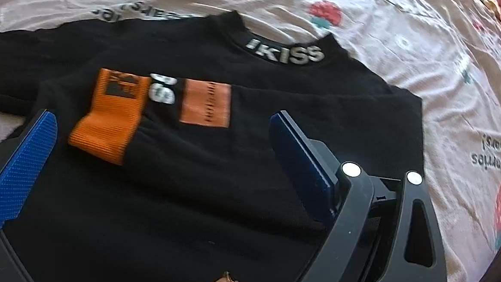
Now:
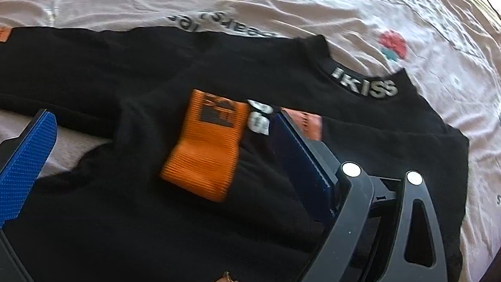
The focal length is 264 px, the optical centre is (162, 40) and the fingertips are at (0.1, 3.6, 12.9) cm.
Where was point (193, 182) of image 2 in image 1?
[94, 146]
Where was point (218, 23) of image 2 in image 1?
[138, 12]
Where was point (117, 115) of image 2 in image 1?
[36, 95]
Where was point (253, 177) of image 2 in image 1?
[149, 140]
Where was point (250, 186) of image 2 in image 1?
[148, 150]
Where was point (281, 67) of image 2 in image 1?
[192, 44]
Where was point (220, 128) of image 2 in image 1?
[123, 100]
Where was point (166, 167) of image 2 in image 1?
[73, 134]
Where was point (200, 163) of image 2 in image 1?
[103, 130]
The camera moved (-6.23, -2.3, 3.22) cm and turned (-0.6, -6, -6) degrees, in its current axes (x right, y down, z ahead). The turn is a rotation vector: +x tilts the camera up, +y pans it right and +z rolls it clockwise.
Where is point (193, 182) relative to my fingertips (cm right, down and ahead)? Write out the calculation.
Same point in image 1: (94, 146)
Lens distortion: too large to triangulate
Depth ≈ 16.4 cm
Right of the camera ≈ 2.1 cm
Down from the camera ≈ 9.9 cm
From the fingertips = (right, down, depth) - fingertips = (2.1, 9.9, 16.4) - (0.1, 3.6, 12.9) = (2.0, 6.3, 3.5) cm
Between the fingers? no
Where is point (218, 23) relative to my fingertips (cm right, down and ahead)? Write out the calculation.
Same point in image 1: (138, 12)
Lens distortion: small
Corrected for the turn = (138, 12) rotated by (0.6, 6, 6) degrees = (169, 8)
Shift in x = 169 - 218 = -49 px
Pixels from centre = 169 - 162 = 7 px
Depth = (focal length * move right - pixels from centre * move ahead) / shift = (264 * (-6.23) - 7 * 3.22) / (-49) = (-1644.72 - 22.54) / (-49) = -1667.26 / (-49) = 34.0 cm
Right of the camera = (x - centre x) * depth / focal length = (218 - 162) * 34.0 / 264 = 7.2 cm
Down from the camera = (y - centre y) * depth / focal length = (23 - 40) * 34.0 / 264 = -2.2 cm
From the fingertips = (right, down, depth) - fingertips = (7.2, -2.2, 34.0) - (0.1, 3.6, 12.9) = (7.1, -5.8, 21.1) cm
Between the fingers? no
